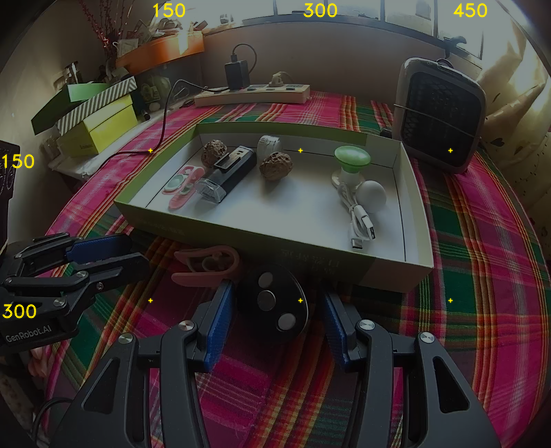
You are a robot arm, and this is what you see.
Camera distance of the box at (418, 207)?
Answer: The camera is 122 millimeters from the box at (418, 207).
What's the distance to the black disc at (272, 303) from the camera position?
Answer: Maybe 103 millimeters.
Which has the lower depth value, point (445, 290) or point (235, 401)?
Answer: Point (235, 401) is nearer the lens.
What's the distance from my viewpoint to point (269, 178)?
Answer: Roughly 184 millimeters from the viewpoint.
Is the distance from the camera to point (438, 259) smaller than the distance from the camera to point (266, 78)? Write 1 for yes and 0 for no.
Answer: 1
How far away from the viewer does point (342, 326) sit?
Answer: It's about 77 millimeters away.
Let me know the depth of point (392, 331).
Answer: About 104 millimeters from the camera.
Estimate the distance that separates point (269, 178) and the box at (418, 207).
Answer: Roughly 125 millimeters.
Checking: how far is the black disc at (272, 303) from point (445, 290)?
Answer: Roughly 127 millimeters.
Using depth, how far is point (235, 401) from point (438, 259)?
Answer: The distance is about 172 millimeters.
